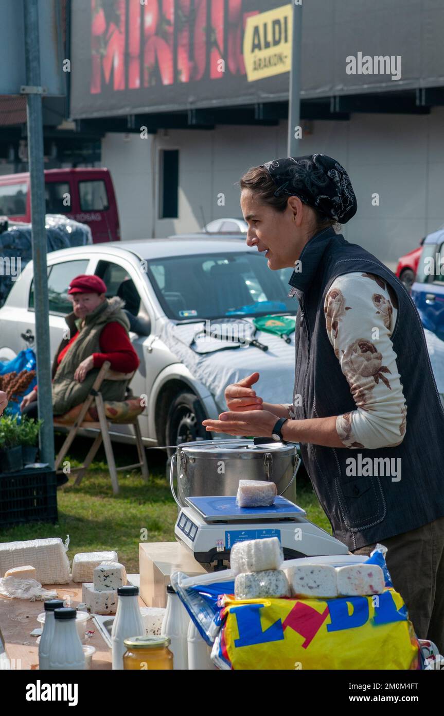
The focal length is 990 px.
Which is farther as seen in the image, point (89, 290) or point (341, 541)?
point (89, 290)

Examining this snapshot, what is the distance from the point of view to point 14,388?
7.13 m

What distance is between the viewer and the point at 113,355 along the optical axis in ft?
24.3

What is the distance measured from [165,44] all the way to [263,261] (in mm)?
19464

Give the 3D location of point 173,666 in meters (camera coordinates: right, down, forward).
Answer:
(-0.11, 0.70, 2.25)

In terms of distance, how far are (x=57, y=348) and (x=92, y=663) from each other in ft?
19.1

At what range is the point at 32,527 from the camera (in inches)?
245

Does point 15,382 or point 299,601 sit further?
point 15,382

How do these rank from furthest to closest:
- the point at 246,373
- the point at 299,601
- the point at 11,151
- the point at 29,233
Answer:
the point at 11,151, the point at 29,233, the point at 246,373, the point at 299,601

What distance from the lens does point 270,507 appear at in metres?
2.62

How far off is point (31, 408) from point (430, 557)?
5474 millimetres

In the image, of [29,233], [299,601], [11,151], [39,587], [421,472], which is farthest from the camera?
[11,151]

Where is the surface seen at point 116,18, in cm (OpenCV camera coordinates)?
(-294, -945, 2769)

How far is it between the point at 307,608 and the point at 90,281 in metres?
5.79

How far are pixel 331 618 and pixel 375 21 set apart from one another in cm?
1941

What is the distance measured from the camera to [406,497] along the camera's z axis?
2.56 m

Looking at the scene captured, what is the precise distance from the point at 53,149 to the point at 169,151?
6919 mm

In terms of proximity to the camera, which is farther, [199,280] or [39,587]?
[199,280]

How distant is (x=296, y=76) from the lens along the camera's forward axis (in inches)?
503

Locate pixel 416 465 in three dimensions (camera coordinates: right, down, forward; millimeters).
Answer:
(503, 277, 2562)

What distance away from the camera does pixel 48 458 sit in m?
6.43

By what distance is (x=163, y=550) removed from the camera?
296 cm

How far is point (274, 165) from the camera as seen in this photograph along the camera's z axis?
264 centimetres
